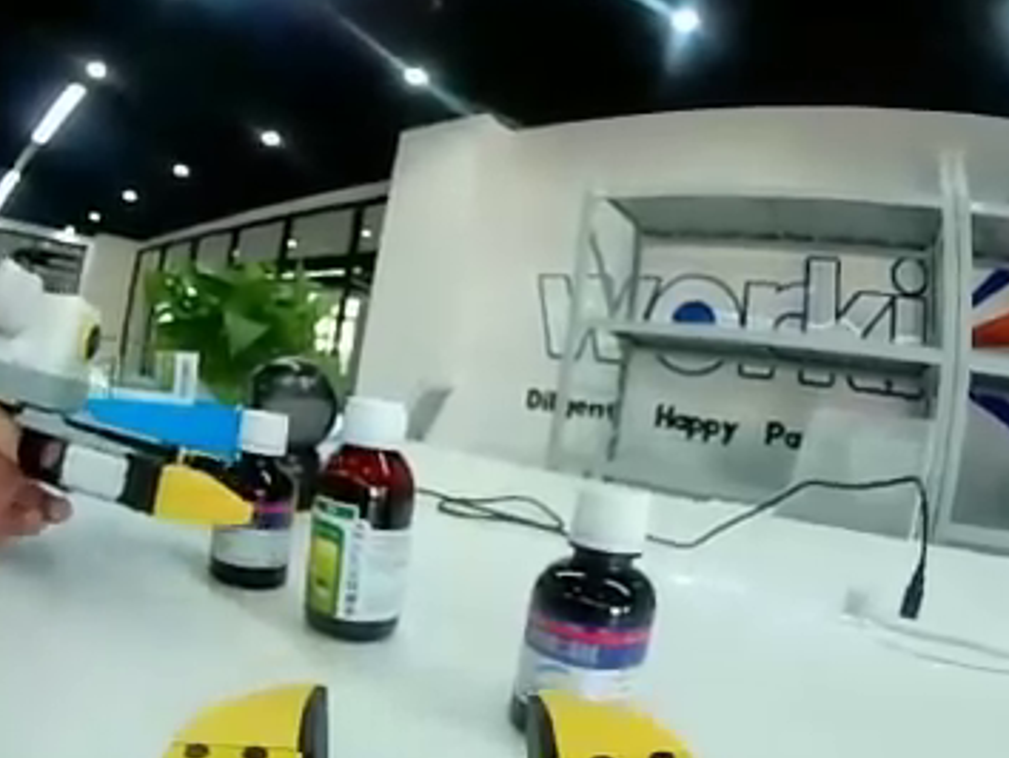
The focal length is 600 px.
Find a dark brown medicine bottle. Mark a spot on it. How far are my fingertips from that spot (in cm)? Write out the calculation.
Where the fingertips would meet: pixel (499, 653), depth ~ 12.8 cm
Dark brown medicine bottle: pixel (357, 517), depth ~ 26.9 cm
Ahead = object depth - fingertip depth = 26.9 - 12.8 = 14.1 cm
Right of the fingertips ~ -5.3 cm
Down from the fingertips ~ -0.5 cm
Distance = sqrt(ahead**2 + right**2 + down**2) = sqrt(14.1**2 + (-5.3)**2 + (-0.5)**2) = 15.1 cm
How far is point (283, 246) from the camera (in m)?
5.202
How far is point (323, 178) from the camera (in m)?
4.724
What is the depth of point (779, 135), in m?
2.366
